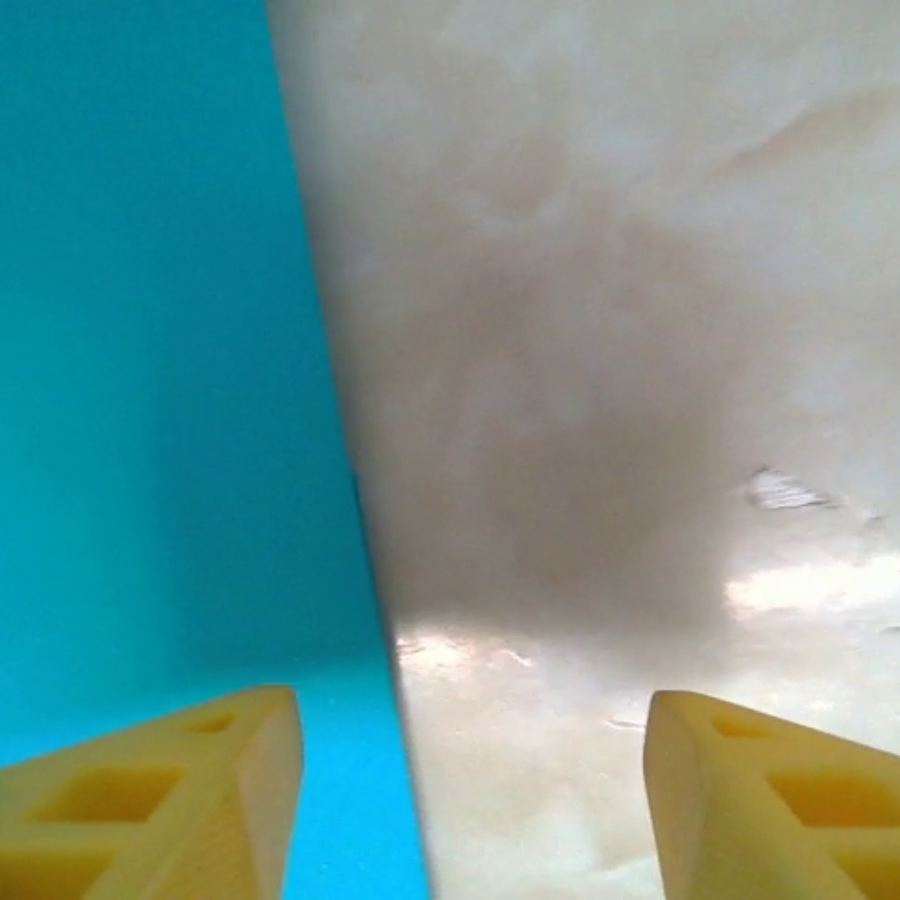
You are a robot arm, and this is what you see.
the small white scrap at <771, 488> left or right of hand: right
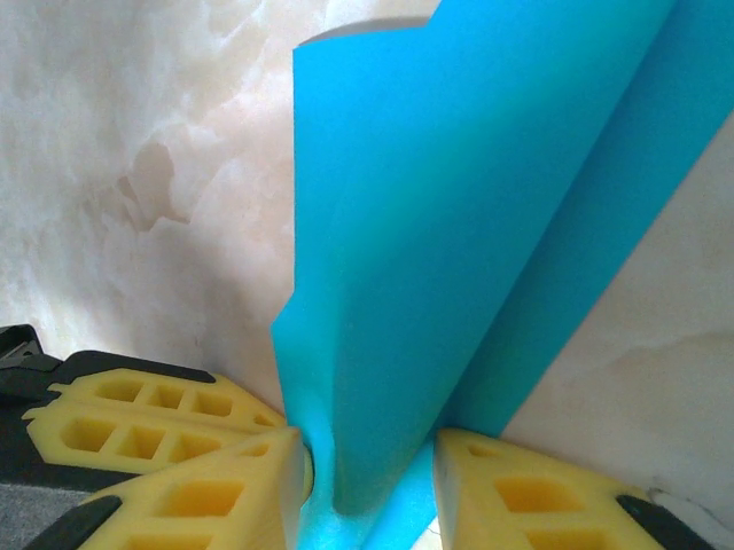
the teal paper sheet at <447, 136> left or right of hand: right
